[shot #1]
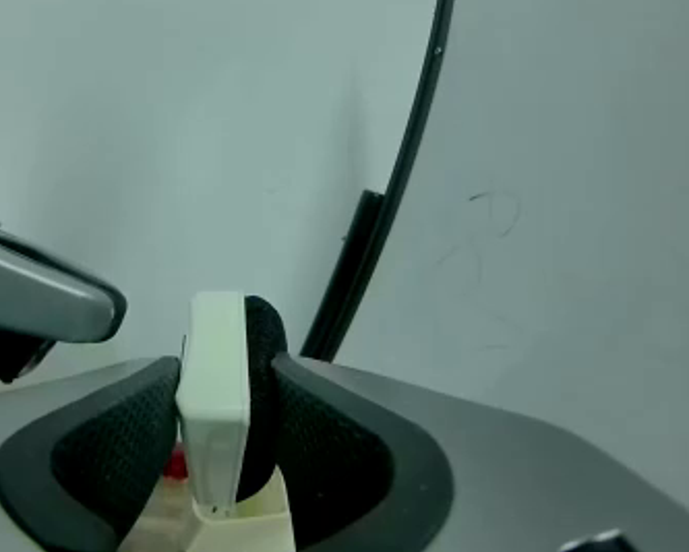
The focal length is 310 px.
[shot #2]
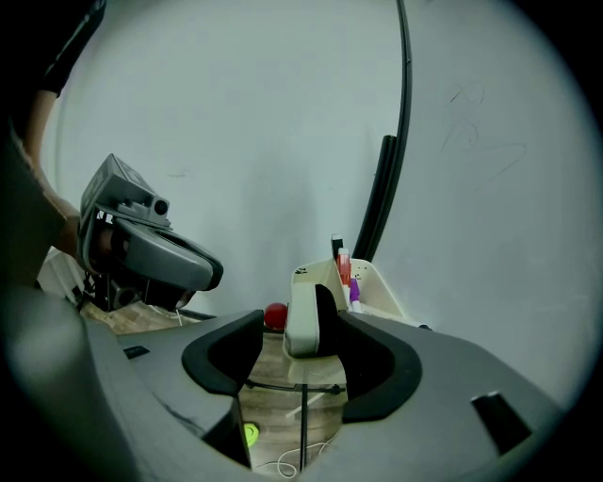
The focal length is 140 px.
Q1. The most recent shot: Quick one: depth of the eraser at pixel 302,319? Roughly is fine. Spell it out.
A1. eight centimetres

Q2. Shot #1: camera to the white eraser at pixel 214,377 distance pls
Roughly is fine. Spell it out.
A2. ten centimetres

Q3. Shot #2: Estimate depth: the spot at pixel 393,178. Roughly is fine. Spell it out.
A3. fifteen centimetres

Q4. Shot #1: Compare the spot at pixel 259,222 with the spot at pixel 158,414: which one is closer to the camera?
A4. the spot at pixel 158,414

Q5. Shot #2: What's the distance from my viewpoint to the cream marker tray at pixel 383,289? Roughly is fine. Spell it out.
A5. fifteen centimetres

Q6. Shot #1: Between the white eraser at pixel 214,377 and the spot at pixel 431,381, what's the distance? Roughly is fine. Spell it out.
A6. twelve centimetres

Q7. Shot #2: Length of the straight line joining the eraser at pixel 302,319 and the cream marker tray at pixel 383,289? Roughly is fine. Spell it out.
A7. eleven centimetres

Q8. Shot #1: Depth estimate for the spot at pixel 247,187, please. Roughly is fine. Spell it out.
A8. sixty-one centimetres

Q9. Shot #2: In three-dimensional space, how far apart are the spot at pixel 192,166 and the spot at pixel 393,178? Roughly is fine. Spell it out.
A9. seventy-five centimetres

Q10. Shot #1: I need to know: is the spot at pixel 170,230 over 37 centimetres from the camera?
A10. yes

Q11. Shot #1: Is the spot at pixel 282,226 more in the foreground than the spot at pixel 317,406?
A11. no

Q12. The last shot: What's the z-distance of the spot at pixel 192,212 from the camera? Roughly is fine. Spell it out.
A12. fifty-nine centimetres

